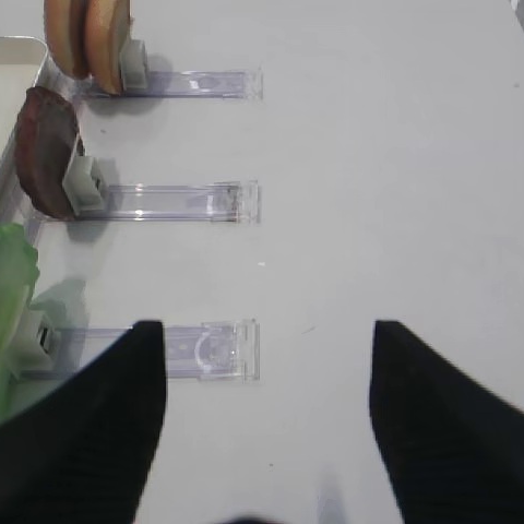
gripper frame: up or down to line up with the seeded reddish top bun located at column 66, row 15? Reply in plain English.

For pointing at the seeded reddish top bun located at column 66, row 15, the required vertical shift in the gripper's frame is up.

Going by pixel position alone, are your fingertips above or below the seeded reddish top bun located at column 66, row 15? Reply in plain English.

The fingertips appear below the seeded reddish top bun located at column 66, row 15 in the photo.

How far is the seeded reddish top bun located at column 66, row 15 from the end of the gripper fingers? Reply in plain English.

Measured from the fingertips, the seeded reddish top bun located at column 66, row 15 is 38.5 cm away.

